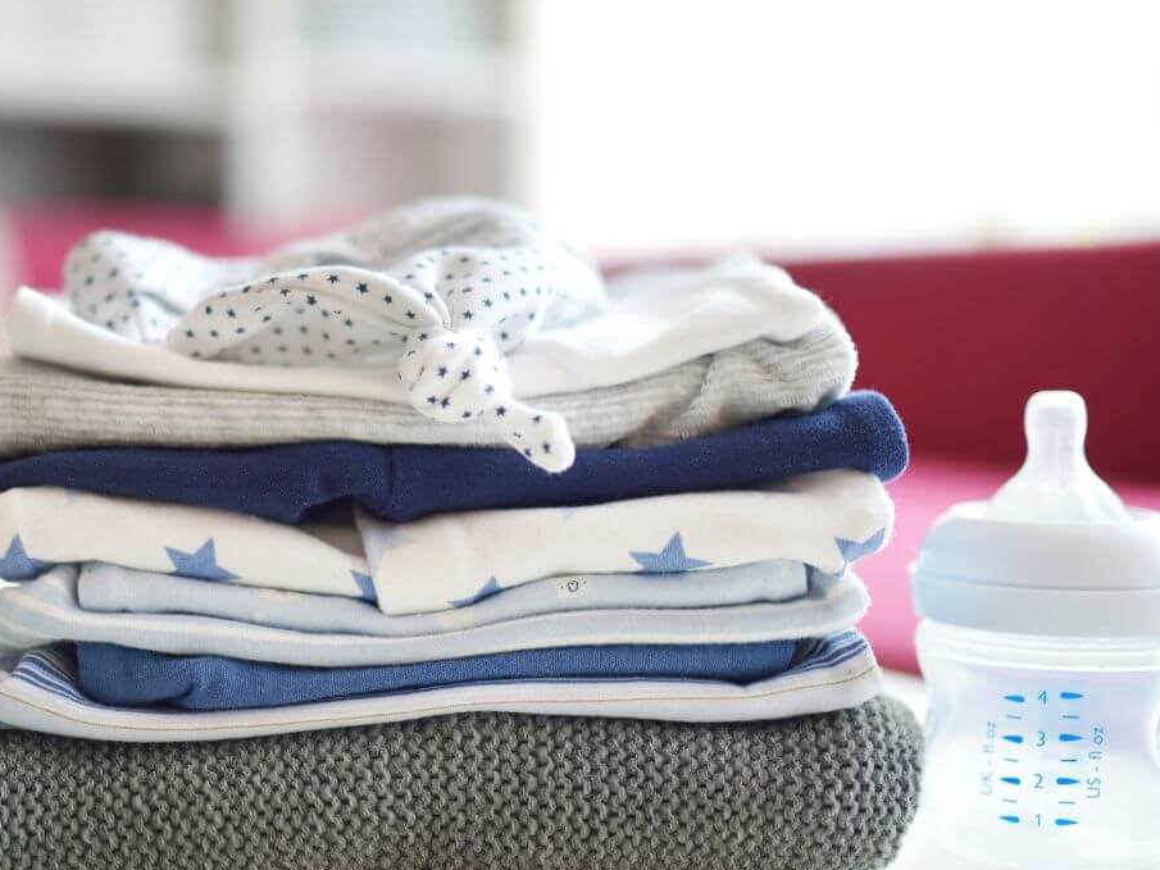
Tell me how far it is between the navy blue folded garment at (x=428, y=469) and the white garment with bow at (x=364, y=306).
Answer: Roughly 47 mm.
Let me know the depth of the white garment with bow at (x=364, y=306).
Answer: Approximately 596 mm.
